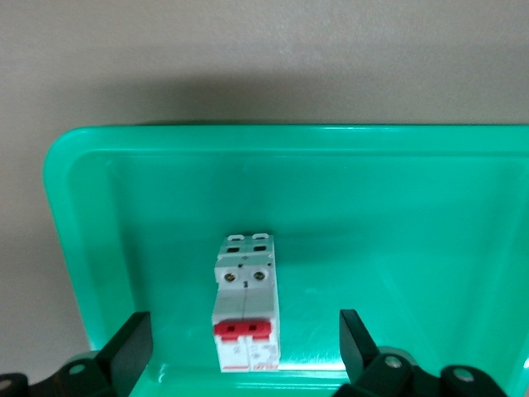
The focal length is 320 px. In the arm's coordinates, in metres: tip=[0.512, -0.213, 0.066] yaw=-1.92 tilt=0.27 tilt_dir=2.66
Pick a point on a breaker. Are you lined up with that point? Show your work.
Breaker: at (245, 290)
Going straight down, the gripper lands at: (249, 280)
Gap right in the image: about -0.002 m
Gap up in the image: about -0.006 m
Image right, in the arm's axes = (cos(yaw), sin(yaw)) = (cos(-1.92), sin(-1.92)) = (-0.342, -0.940)
Image up, in the arm's axes = (-sin(yaw), cos(yaw)) = (0.940, -0.342)
Move = gap right * image right + gap up * image up = -0.002 * (-0.342, -0.940) + (-0.006) * (0.940, -0.342) = (-0.005, 0.004) m
Goal = tip + move = (0.512, -0.213) + (-0.005, 0.004) = (0.507, -0.209) m
Length of the move = sqrt((-0.005)^2 + 0.004^2) = 0.006 m
Lined up (within 0.02 m)? 0.006 < 0.02, so yes
